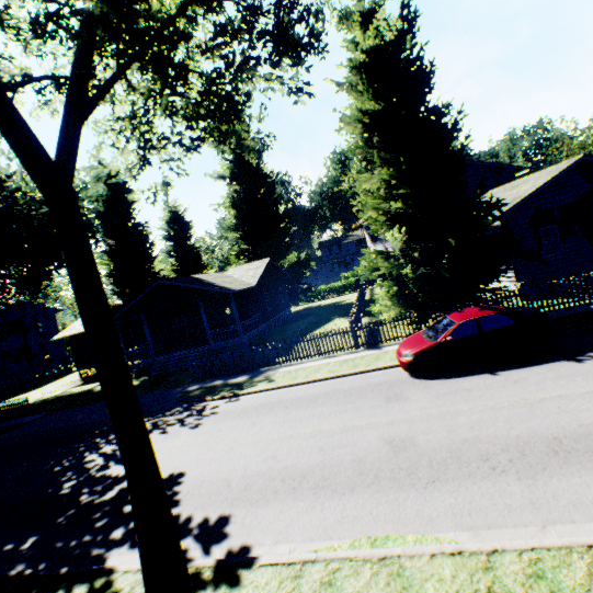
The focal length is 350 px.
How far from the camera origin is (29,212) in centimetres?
2777

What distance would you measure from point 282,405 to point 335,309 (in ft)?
75.6

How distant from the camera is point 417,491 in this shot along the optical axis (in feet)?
22.5

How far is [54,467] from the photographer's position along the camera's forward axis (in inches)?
503

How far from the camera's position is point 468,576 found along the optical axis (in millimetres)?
4892

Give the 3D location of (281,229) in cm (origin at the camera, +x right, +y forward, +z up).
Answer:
(-186, 4118, 801)

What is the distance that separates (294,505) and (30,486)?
9.96 m

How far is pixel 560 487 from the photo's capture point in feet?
20.0

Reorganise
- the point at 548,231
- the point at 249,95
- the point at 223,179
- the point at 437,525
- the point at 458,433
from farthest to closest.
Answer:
the point at 223,179 > the point at 548,231 > the point at 458,433 > the point at 437,525 > the point at 249,95

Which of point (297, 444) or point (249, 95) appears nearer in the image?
point (249, 95)

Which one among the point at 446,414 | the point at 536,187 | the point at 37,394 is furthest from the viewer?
the point at 37,394

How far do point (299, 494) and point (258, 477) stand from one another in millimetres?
1467

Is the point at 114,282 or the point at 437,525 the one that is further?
the point at 114,282

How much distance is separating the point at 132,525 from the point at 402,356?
9261 millimetres

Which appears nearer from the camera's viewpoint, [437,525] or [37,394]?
[437,525]

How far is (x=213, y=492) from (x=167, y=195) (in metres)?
6.97

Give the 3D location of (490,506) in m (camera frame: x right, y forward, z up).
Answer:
(3.17, 6.07, -3.43)

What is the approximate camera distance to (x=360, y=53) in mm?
14599

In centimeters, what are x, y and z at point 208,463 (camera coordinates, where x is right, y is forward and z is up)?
(-248, 1008, -466)

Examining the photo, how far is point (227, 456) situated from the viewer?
1019 centimetres

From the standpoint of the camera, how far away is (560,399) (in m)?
8.69

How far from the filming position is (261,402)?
13.9 m

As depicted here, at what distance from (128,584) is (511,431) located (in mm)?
7985
